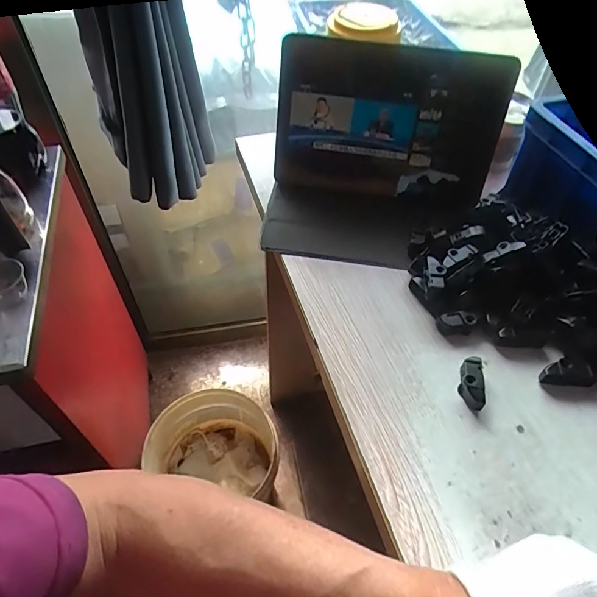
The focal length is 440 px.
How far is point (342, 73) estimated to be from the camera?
1.649ft

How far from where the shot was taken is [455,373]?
1.348ft

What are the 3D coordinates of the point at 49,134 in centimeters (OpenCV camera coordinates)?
(-35.2, -23.1, 62.7)

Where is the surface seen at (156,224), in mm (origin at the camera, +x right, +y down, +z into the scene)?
(-346, -181, 1086)

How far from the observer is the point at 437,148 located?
1.728 feet

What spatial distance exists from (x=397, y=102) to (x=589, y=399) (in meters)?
0.361

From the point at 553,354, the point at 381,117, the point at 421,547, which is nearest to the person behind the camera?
the point at 421,547

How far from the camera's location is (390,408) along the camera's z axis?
0.387 m

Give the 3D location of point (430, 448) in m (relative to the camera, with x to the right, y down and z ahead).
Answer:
(0.109, 0.124, 0.368)

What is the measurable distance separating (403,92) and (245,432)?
2.724 ft

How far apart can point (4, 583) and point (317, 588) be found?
0.164 m

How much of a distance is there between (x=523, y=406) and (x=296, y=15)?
54.67 inches

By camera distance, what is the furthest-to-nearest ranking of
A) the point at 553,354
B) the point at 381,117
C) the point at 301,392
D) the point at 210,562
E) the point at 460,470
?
the point at 301,392 > the point at 381,117 > the point at 553,354 > the point at 460,470 > the point at 210,562

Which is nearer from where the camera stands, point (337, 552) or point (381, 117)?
point (337, 552)

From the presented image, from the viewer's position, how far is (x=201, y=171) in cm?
74.8

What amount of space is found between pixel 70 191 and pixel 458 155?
2.096 feet

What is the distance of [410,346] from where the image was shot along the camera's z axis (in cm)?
42.7

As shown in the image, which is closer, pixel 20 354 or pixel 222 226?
pixel 20 354

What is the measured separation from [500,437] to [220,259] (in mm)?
1168

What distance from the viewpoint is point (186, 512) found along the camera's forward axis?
286mm

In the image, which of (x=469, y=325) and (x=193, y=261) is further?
(x=193, y=261)

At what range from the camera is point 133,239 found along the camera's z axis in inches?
45.15

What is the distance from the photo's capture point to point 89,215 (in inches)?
33.20
